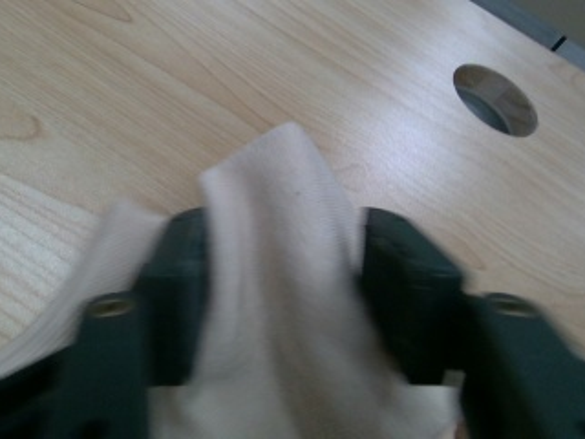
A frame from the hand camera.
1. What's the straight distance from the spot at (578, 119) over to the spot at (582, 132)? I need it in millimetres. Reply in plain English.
Between the spot at (578, 119) and the spot at (582, 132), the distance is 10 millimetres.
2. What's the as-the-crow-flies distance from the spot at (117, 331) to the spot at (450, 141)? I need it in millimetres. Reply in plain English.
The spot at (450, 141) lies at a distance from the spot at (117, 331) of about 165 millimetres.
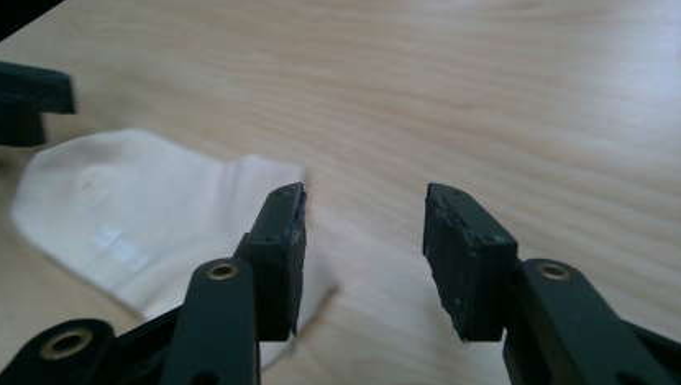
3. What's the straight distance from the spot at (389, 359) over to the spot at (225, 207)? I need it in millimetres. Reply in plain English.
Between the spot at (389, 359) and the spot at (225, 207), the distance is 102 millimetres.
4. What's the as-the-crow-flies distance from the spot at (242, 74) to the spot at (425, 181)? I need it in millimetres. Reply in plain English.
The spot at (425, 181) lies at a distance from the spot at (242, 74) of about 149 millimetres.
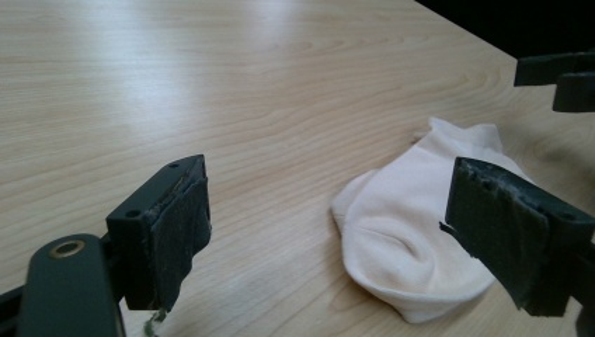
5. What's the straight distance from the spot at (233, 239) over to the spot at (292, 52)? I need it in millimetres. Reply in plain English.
Between the spot at (233, 239) and the spot at (292, 52), the distance is 215 millimetres.
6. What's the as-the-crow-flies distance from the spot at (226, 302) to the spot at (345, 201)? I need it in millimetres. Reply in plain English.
The spot at (345, 201) lies at a distance from the spot at (226, 302) of about 81 millimetres.
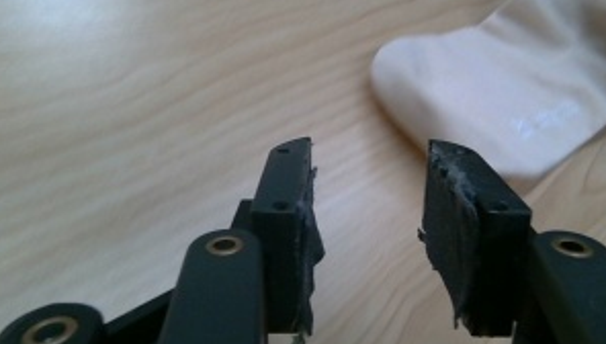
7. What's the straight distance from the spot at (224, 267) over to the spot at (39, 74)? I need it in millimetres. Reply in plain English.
Between the spot at (224, 267) and the spot at (39, 74), the distance is 118 millimetres.
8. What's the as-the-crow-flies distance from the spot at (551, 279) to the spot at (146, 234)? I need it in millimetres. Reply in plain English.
The spot at (146, 234) lies at a distance from the spot at (551, 279) of about 103 millimetres.
